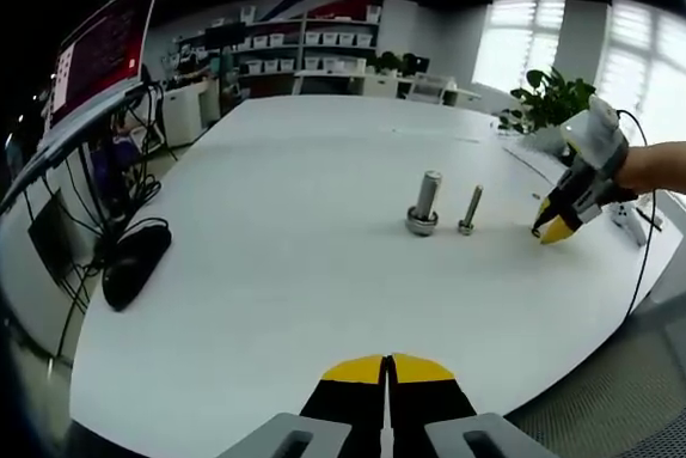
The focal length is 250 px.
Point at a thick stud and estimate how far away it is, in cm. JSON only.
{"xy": [426, 202], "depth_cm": 26.1}
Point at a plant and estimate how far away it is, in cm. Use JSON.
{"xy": [546, 98], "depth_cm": 71.5}
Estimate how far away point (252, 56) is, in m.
3.914
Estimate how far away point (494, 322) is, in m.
0.201
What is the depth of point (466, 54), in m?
3.921
